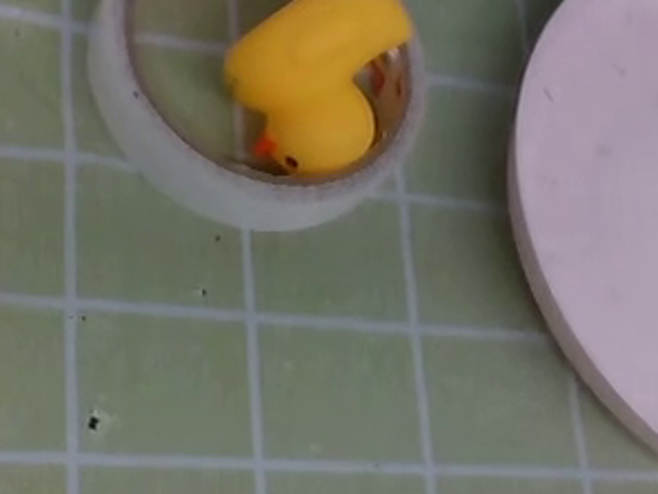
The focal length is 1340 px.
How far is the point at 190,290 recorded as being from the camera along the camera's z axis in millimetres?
351

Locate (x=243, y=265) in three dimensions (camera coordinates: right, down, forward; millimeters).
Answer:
(-23, 5, 360)

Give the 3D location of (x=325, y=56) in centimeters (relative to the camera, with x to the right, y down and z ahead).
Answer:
(-0.1, -4.9, 35.3)

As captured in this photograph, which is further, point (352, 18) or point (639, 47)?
point (639, 47)

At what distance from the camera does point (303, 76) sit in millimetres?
353

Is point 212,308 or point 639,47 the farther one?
point 639,47

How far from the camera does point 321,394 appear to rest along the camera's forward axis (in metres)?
0.35

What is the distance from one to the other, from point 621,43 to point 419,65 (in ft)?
0.30

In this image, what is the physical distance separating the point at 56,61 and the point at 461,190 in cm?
12.2

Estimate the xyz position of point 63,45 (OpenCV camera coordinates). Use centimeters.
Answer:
(-7.2, -5.4, 36.8)

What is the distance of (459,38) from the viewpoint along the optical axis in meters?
0.42

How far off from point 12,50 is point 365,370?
0.418 ft

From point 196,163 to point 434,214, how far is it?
0.08 m

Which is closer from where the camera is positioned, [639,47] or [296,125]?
[296,125]

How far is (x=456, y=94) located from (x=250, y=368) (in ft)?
0.39

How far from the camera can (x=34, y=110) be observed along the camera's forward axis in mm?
356

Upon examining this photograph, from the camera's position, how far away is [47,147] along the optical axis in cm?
35.3

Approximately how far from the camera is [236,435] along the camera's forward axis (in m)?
0.34

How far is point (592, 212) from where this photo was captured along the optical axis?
41.3cm

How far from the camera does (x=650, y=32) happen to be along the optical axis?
456 millimetres

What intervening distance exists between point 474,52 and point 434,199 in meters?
0.06
